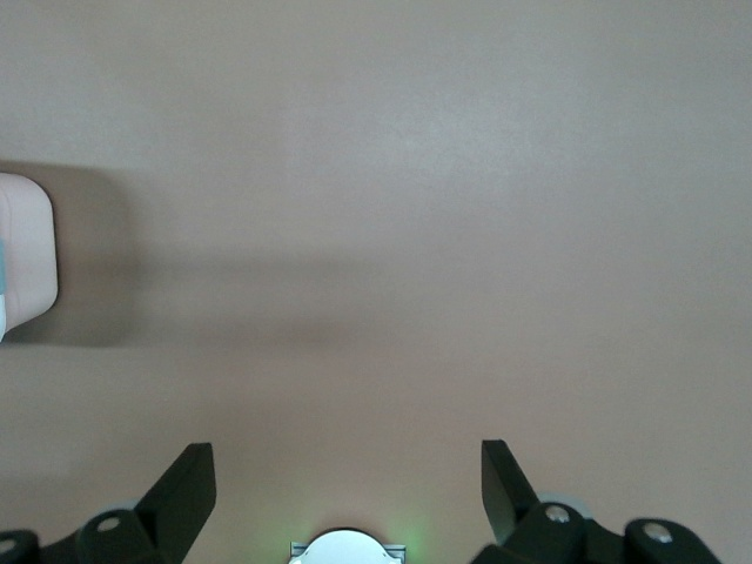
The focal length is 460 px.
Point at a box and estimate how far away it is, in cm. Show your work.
Pixel: (24, 253)
Endpoints: (29, 180), (29, 320)
Apparent size = 320 − 180 = 140 px
True size ≈ 18.2 cm
Distance = focal length × true size ÷ apparent size = 460 × 18.2 ÷ 140 = 59.8 cm
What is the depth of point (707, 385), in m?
0.677
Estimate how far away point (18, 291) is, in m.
0.548
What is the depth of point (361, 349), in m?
0.666
